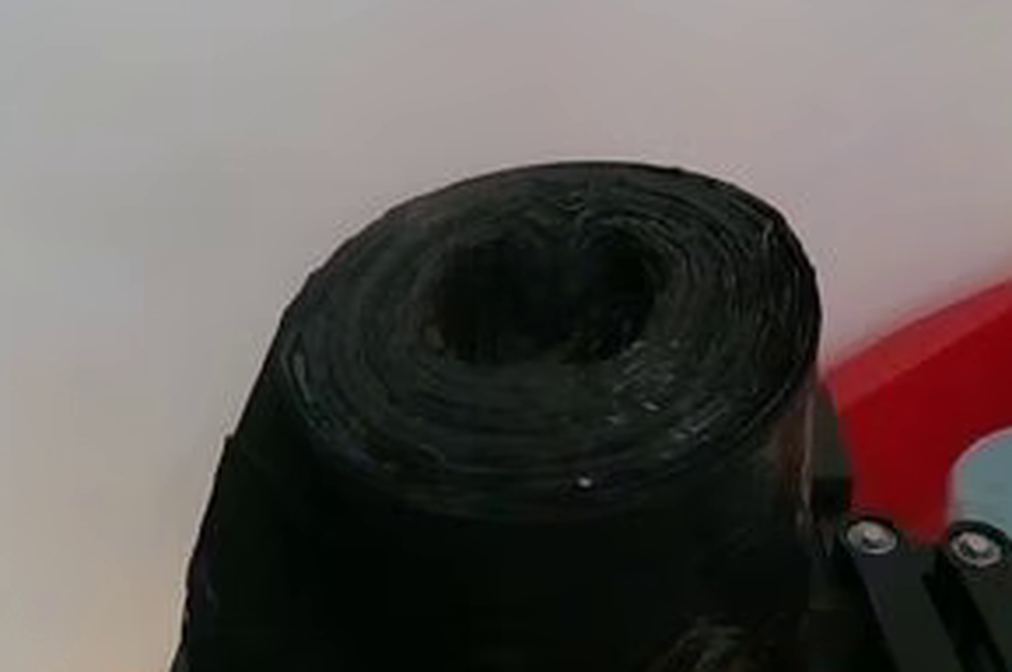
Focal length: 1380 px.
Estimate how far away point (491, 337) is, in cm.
13.4
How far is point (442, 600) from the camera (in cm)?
11.5
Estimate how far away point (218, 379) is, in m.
0.308
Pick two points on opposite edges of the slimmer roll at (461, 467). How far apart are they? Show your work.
Actual size: about 5.3 cm
Edge pixels: (222, 467), (807, 467)
Size in pixels = 807 - 222 = 585 px
